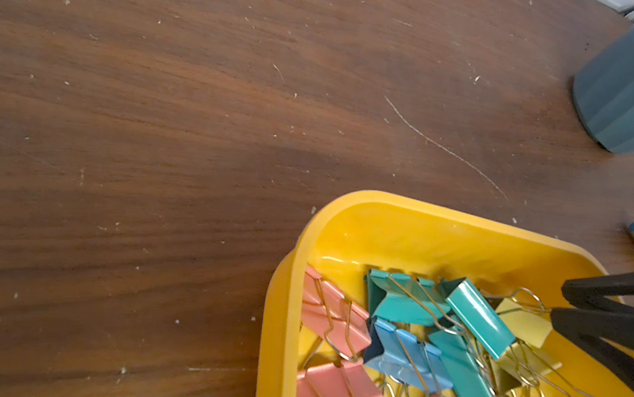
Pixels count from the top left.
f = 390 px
- What's the camera depth reading for the spot at pixel [630, 206], in cm? Leave out the unit.
= 45.0
- how far the spot at pixel [630, 206] from the spot at pixel [475, 162]
Use cm. Leave out the unit.
= 24.4
- How far is the spot at pixel [431, 390] located from the spot at pixel [180, 321], in cm? Leave out the unit.
= 14.9
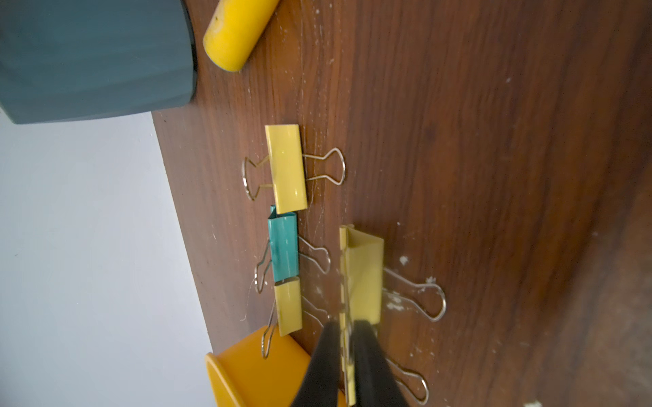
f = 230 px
- What's the camera depth reading for the spot at pixel [191, 327], in cm? Leave out the unit.
= 58.1
- how far the spot at pixel [148, 17] from the spot at pixel [297, 347]
Use cm. Leave out the unit.
= 27.7
- How far is the spot at pixel [597, 369] located from the spot at pixel [191, 327], in cm? Leave out the unit.
= 72.0
